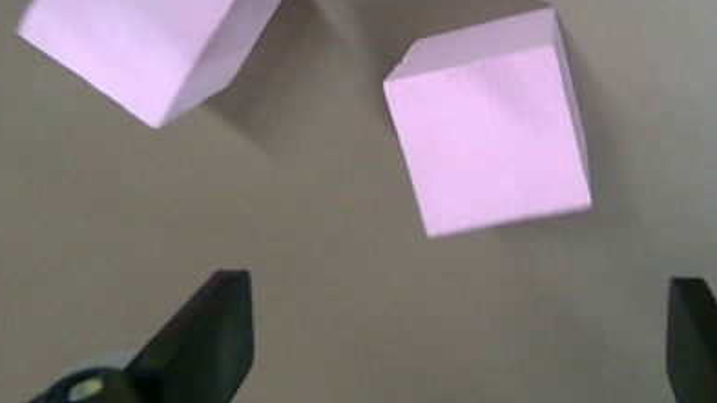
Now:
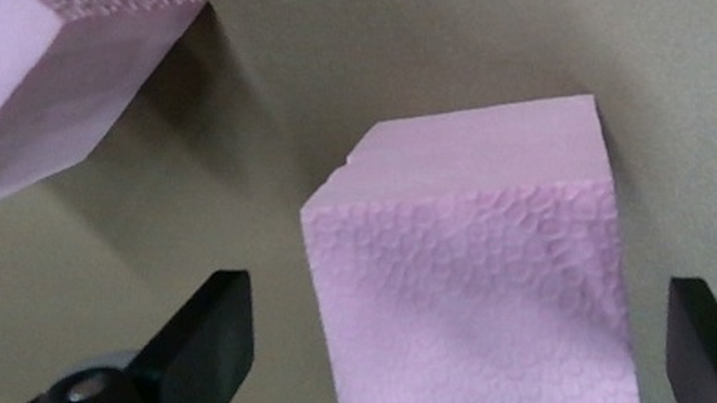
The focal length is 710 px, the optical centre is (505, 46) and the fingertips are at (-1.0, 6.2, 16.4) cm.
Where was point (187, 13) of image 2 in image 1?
out of view
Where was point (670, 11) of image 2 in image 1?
out of view
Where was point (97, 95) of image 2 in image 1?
[241, 39]
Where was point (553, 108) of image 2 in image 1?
[528, 17]
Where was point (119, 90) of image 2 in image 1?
[251, 34]
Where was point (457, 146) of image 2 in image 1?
[468, 43]
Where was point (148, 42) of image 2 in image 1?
[269, 2]
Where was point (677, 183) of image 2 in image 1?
[613, 59]
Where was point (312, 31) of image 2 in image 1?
out of view
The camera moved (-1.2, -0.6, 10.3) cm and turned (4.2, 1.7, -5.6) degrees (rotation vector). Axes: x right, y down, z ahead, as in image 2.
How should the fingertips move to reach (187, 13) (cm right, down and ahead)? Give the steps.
In image 1: out of view, so can't triangulate
Depth by eye ≈ 18.8 cm
Right of the camera = (x − centre x) × depth / focal length = (187 − 505) × 18.8 / 710 = -8.4 cm
Down from the camera = (y − centre y) × depth / focal length = (13 − 46) × 18.8 / 710 = -0.9 cm
Offset = (right, down, depth) − fingertips = (-8.4, -0.9, 18.8) − (-1.0, 6.2, 16.4) = (-7.4, -7.1, 2.4) cm
Between the fingers? no
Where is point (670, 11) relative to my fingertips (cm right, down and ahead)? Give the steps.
In image 1: out of view, so can't triangulate
Depth by eye ≈ 18.4 cm
Right of the camera = (x − centre x) × depth / focal length = (670 − 505) × 18.4 / 710 = 4.3 cm
Down from the camera = (y − centre y) × depth / focal length = (11 − 46) × 18.4 / 710 = -0.9 cm
Offset = (right, down, depth) − fingertips = (4.3, -0.9, 18.4) − (-1.0, 6.2, 16.4) = (5.3, -7.1, 2.0) cm
Between the fingers? no
